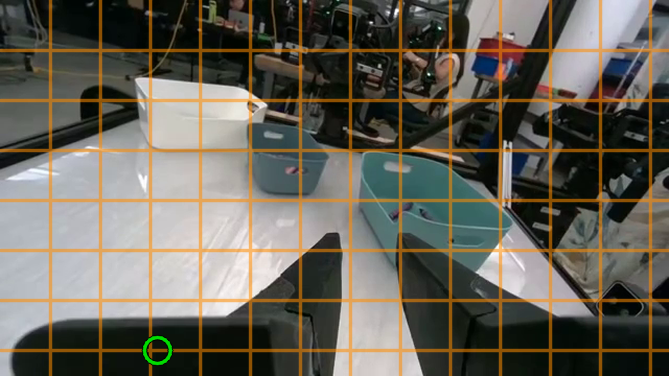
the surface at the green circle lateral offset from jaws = 29 millimetres left.
